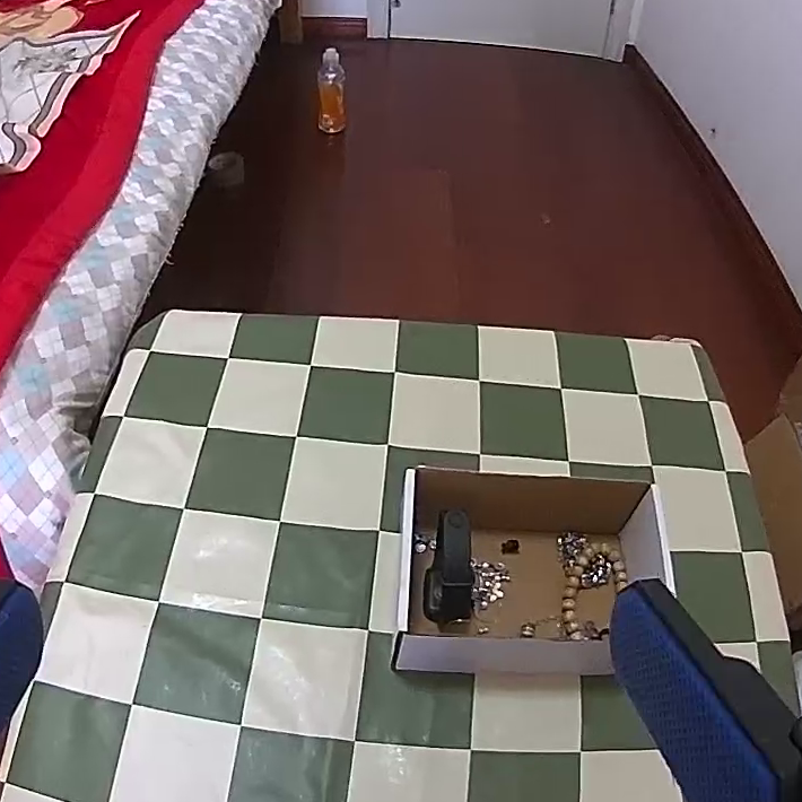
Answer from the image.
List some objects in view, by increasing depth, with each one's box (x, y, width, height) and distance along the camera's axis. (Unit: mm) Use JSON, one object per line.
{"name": "black plastic object", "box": [422, 508, 51, 118], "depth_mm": 430}
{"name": "brown cardboard box", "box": [393, 467, 280, 208], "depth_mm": 491}

